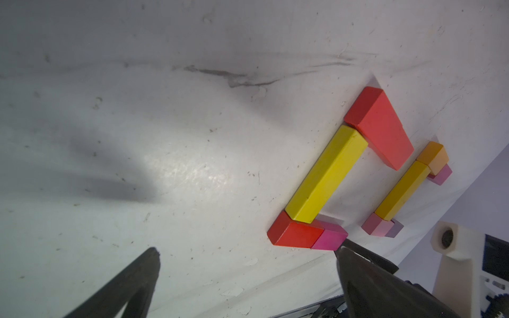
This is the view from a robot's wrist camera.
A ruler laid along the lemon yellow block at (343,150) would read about 3.5 inches.
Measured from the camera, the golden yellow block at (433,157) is 9.4 inches away.
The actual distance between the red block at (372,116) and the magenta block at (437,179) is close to 10.2 inches.
